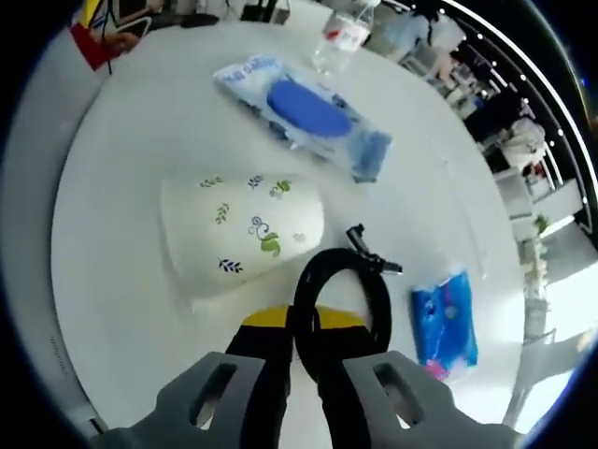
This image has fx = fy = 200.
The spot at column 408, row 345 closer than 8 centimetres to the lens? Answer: no
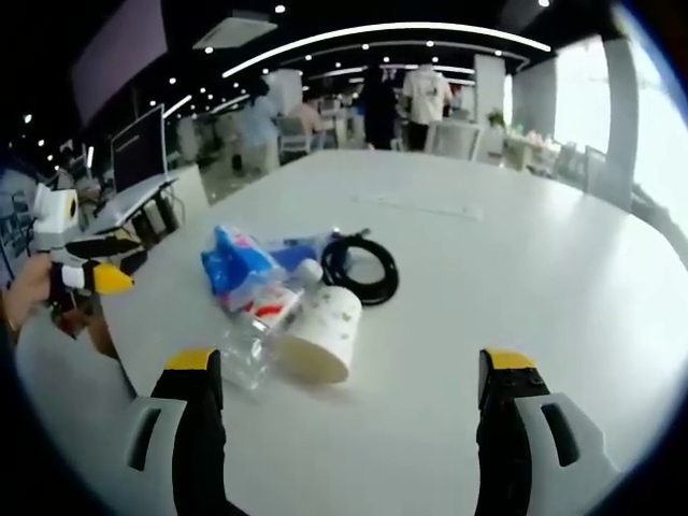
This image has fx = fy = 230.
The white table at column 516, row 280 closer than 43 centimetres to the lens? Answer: yes
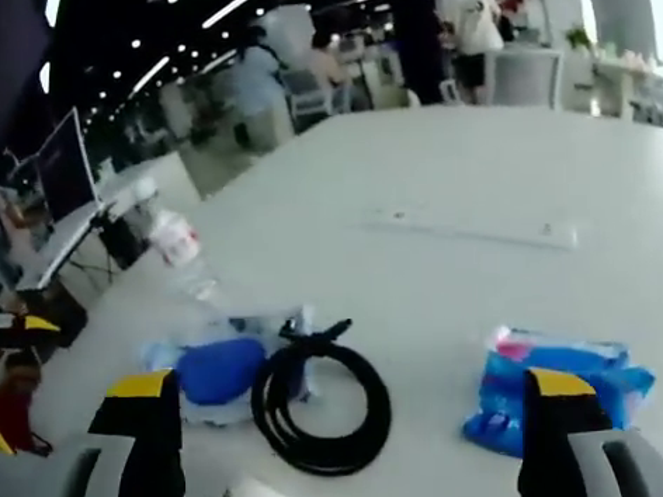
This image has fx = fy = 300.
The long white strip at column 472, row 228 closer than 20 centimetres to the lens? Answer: no
